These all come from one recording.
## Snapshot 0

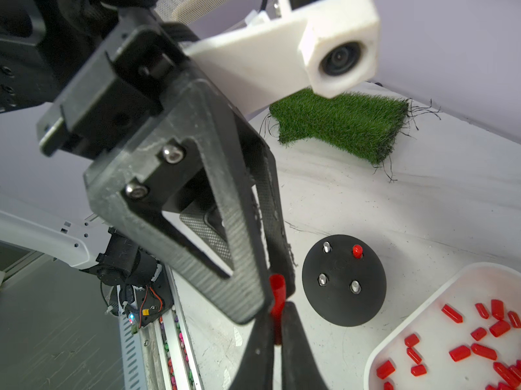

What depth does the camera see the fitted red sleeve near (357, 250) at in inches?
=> 10.7 inches.
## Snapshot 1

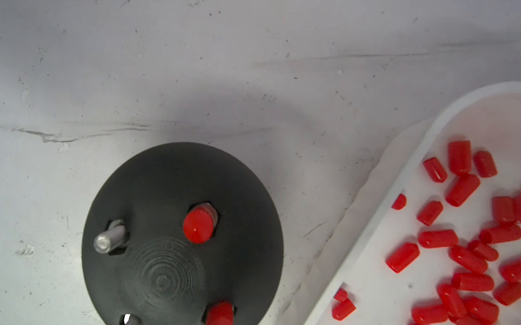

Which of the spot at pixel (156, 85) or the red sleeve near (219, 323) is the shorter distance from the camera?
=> The red sleeve near (219, 323).
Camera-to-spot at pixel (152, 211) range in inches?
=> 4.5 inches.
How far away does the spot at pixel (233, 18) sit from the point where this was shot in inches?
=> 9.3 inches.
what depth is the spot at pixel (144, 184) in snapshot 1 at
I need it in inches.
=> 4.8 inches.
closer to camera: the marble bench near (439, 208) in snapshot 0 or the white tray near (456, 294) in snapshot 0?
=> The white tray.
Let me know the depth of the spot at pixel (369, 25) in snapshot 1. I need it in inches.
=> 9.8 inches.
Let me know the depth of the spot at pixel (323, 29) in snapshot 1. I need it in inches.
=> 9.6 inches.
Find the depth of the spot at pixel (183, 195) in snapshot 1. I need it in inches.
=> 4.7 inches.
